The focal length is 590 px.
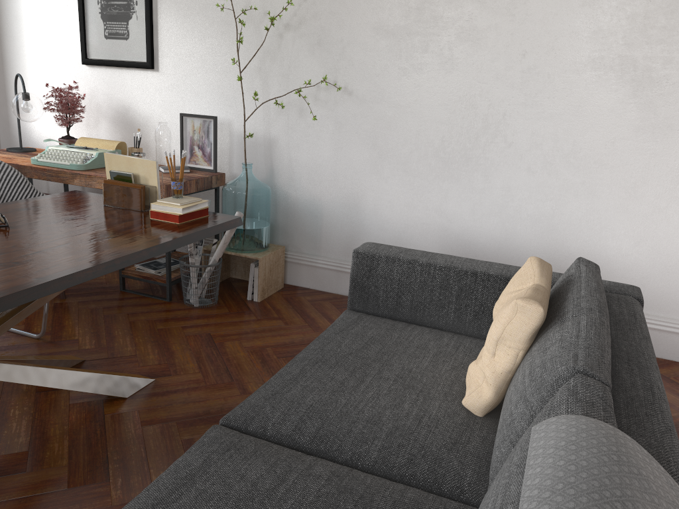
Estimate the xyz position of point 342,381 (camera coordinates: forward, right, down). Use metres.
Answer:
(2.03, 0.01, 0.39)

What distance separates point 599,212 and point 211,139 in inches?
96.6

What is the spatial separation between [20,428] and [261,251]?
1.84 m

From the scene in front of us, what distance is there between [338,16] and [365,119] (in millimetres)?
630

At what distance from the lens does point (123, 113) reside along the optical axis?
171 inches

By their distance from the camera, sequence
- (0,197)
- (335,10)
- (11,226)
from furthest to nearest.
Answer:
(335,10)
(0,197)
(11,226)

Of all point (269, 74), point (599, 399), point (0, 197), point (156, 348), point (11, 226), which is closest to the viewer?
point (599, 399)

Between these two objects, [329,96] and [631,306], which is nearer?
[631,306]

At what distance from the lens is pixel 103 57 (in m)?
4.28

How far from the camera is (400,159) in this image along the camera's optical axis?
3653 mm

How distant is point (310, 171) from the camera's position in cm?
390

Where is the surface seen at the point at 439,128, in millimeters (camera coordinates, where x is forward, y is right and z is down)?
(3517, 601, -833)

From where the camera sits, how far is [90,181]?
11.8 feet

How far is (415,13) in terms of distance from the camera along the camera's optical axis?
3.40m

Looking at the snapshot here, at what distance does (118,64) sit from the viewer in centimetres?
422

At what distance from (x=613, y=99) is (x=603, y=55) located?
0.24 m

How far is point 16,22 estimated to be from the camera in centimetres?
451

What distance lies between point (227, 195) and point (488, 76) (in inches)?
67.3

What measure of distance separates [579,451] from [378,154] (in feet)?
9.47

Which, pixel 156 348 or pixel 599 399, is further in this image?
pixel 156 348

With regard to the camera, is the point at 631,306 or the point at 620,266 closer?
the point at 631,306

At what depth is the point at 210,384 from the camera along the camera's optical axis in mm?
2737

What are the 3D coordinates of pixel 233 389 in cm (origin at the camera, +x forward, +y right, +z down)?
(270, -49, 56)
